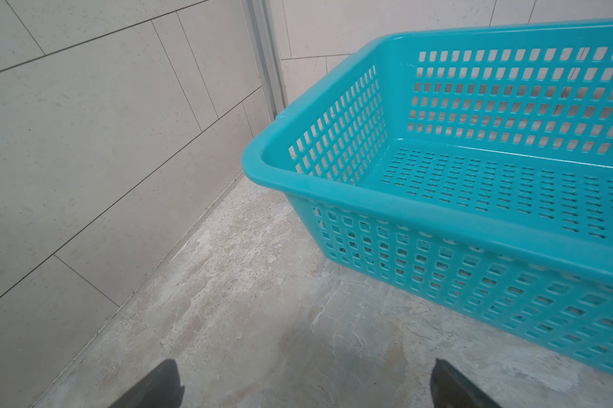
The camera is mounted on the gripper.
**Question:** What is the full left/right, up/down, forward/back move of the jaws toward the blue basket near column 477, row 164? Answer in cm.
**Answer:** 18.0 right, 1.5 up, 20.4 forward

